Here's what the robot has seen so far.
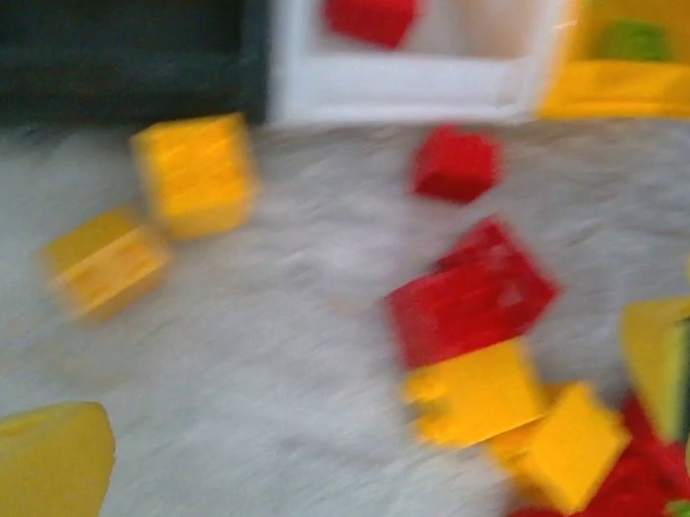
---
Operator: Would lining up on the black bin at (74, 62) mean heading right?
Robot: No
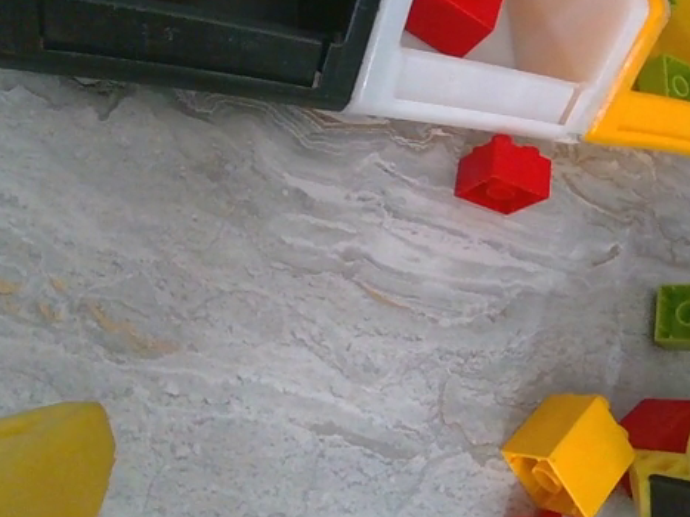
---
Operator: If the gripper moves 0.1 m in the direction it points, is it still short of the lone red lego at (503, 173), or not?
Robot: Yes
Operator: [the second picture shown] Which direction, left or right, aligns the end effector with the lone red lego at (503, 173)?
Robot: Right
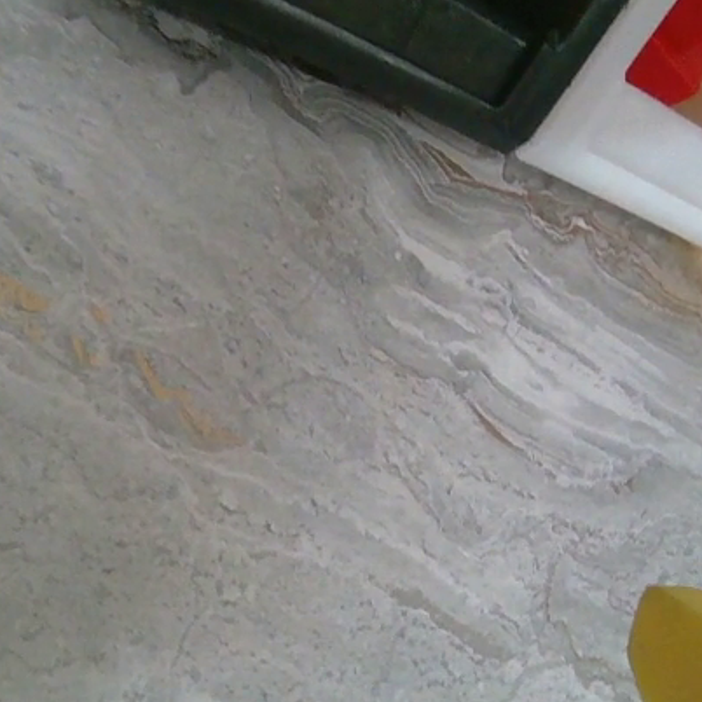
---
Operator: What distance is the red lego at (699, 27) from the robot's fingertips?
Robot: 0.227 m
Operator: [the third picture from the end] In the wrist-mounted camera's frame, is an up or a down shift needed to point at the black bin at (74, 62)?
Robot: Up
